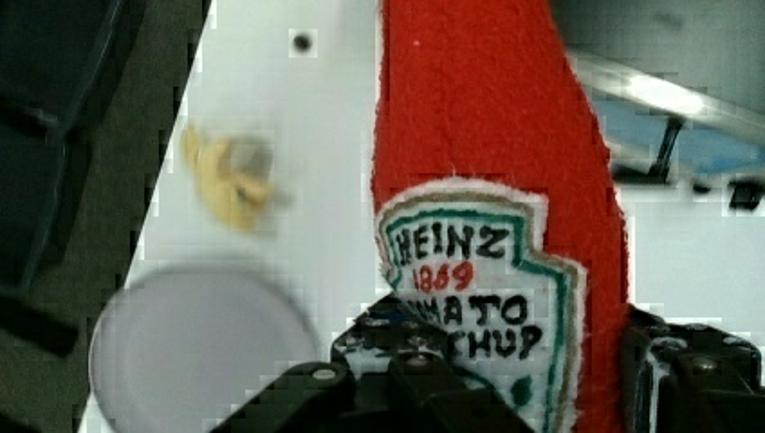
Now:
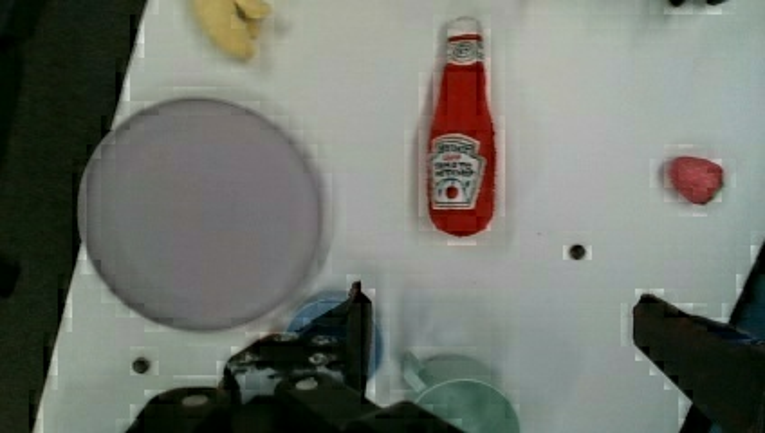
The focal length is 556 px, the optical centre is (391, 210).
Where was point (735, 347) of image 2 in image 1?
on the gripper
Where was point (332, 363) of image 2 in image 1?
on the gripper
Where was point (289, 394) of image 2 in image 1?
on the gripper
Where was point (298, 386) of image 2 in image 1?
on the gripper
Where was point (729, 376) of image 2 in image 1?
on the gripper
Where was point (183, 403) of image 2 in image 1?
on the gripper
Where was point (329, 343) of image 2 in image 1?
on the gripper
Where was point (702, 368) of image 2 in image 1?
on the gripper
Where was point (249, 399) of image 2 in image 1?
on the gripper
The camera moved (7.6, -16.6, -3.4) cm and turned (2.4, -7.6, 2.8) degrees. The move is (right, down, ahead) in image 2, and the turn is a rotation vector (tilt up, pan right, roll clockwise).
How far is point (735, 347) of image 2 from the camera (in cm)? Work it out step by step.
Same point in image 1: it moves with the camera, so can't triangulate
Depth by eye ≈ 12.3 cm
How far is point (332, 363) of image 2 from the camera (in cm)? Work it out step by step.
Same point in image 1: it moves with the camera, so can't triangulate
Depth by eye ≈ 11.3 cm
